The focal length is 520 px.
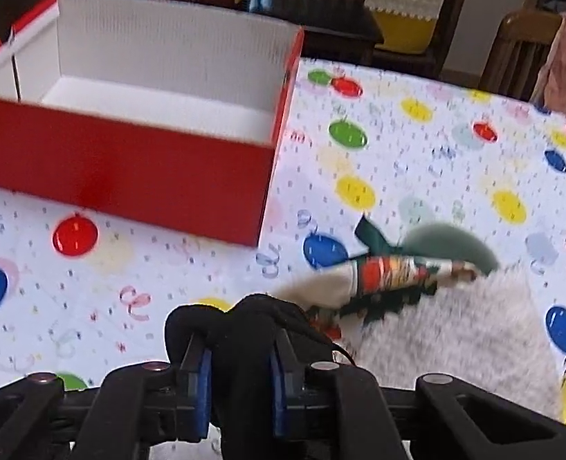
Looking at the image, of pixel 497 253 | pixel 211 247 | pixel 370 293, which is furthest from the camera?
pixel 497 253

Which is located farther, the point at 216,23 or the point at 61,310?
the point at 216,23

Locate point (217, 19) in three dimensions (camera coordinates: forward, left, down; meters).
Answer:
(0.484, 0.062, -0.209)

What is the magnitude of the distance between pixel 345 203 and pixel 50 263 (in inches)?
10.35

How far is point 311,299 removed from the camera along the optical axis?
0.998 feet

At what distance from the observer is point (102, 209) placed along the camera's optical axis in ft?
1.339

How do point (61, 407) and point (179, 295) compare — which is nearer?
point (61, 407)

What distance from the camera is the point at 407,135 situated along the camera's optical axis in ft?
1.876

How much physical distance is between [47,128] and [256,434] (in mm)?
308

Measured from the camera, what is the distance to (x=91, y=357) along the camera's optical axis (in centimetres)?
32.6

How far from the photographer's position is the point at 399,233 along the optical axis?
0.461m

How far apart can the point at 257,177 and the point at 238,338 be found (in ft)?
0.799

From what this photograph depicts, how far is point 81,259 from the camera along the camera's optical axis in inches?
14.92

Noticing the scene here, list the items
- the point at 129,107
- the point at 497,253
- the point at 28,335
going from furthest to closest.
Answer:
the point at 129,107
the point at 497,253
the point at 28,335

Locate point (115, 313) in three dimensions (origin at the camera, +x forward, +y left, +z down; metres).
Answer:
(0.353, 0.119, 0.060)

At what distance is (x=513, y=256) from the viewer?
467 mm

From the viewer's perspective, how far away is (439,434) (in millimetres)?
80

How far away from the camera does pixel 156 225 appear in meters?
0.412

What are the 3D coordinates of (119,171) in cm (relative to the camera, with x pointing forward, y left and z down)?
(37.4, 12.2, -4.4)

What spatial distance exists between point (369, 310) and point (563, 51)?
105.9 centimetres

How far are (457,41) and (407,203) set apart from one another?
1.878 m

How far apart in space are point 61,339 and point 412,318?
230 millimetres

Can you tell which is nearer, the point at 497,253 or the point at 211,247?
the point at 211,247
